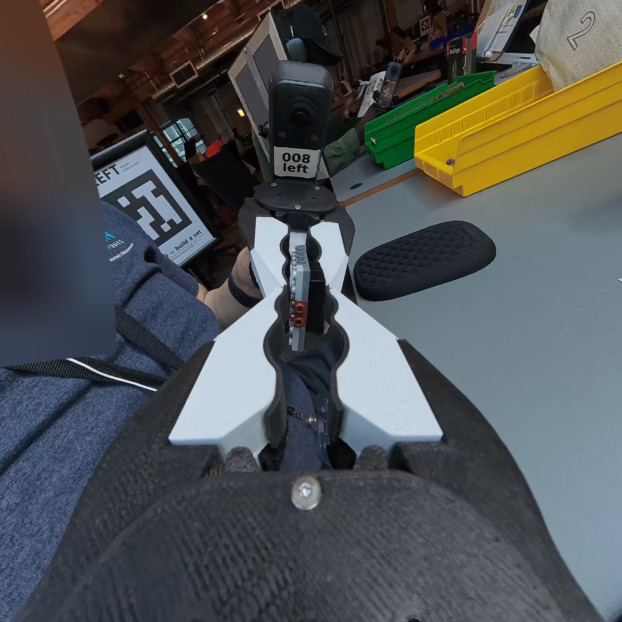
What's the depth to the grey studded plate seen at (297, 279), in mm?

129 mm.

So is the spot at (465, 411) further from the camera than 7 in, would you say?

No.

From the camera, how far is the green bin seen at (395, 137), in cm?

67.4 cm.

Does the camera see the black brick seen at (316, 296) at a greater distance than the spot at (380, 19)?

No.

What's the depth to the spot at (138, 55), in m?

3.853 m.

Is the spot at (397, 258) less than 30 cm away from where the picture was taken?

No.

